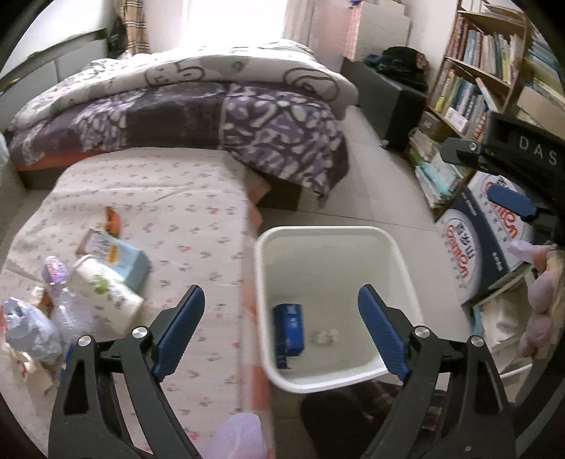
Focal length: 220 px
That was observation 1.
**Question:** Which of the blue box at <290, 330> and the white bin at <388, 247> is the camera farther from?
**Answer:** the blue box

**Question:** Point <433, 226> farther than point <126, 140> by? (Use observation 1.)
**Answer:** 32.4 centimetres

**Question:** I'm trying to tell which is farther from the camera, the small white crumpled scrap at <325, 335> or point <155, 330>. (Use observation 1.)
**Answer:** the small white crumpled scrap at <325, 335>

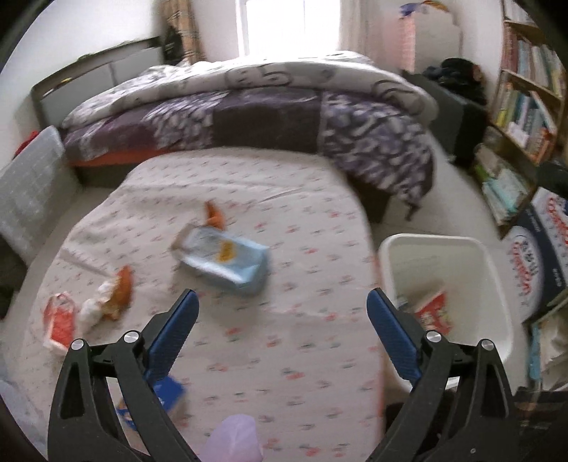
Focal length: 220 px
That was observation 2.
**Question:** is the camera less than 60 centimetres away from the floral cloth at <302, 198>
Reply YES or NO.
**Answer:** YES

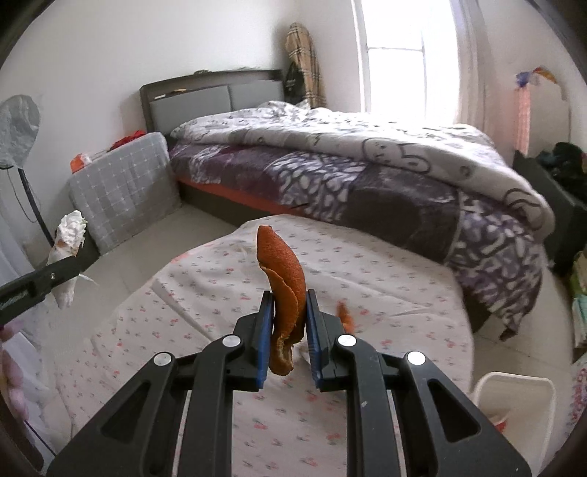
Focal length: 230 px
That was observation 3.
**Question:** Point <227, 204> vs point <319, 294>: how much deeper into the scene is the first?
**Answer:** 61.2 centimetres

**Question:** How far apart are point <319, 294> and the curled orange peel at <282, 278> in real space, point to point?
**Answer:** 26.8 centimetres

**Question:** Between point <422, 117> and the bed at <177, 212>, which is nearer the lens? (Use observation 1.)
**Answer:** the bed at <177, 212>

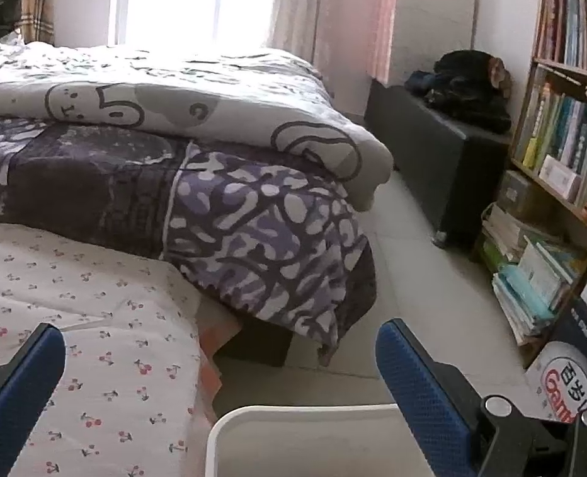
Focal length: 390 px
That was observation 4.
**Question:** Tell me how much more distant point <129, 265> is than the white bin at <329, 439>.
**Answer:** 10.2 centimetres

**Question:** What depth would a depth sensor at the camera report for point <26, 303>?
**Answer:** 33.7 centimetres

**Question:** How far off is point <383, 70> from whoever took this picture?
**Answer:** 189.9 centimetres

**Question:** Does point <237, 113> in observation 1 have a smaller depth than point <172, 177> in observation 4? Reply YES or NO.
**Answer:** YES

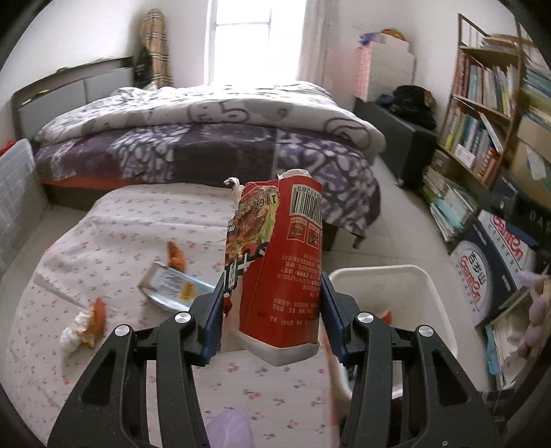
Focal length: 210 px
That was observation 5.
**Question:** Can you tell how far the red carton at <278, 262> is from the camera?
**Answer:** 9.0 centimetres

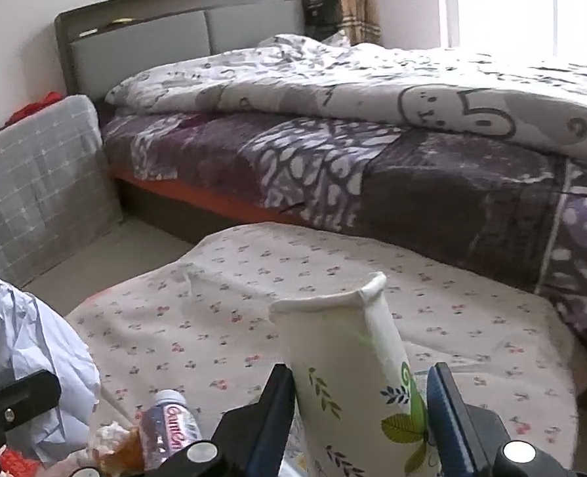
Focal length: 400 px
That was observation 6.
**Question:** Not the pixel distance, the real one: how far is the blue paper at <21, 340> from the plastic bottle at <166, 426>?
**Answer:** 14.7 centimetres

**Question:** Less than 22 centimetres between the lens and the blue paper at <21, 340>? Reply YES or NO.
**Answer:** YES

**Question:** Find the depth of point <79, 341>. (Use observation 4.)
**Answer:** 32.4 centimetres

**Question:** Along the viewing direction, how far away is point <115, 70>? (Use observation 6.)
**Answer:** 156.9 centimetres

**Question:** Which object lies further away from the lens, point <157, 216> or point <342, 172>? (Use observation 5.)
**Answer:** point <342, 172>

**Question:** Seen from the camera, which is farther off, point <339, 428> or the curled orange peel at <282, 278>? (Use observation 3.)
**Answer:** point <339, 428>

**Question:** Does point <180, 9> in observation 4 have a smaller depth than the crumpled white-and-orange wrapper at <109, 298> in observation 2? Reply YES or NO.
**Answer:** NO

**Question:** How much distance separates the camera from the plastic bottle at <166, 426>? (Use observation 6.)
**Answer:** 26.8 centimetres

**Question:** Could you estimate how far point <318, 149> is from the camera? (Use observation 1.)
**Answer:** 44.9 centimetres

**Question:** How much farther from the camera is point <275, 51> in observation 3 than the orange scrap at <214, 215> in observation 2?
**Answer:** 150.3 centimetres

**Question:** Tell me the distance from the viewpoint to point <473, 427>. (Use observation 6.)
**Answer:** 7.5 centimetres

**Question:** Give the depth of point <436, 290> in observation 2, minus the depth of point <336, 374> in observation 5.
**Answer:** 14.7 centimetres

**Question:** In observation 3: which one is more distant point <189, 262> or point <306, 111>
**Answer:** point <306, 111>

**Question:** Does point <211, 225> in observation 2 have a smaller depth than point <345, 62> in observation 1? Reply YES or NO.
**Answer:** YES

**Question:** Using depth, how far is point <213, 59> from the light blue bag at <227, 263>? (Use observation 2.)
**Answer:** 282.1 centimetres

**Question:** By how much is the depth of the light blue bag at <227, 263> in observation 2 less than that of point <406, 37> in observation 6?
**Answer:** 220.4 centimetres

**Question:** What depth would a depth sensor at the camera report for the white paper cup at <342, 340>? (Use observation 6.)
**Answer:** 9.6 centimetres

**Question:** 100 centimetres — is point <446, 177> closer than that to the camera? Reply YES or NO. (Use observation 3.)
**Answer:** YES

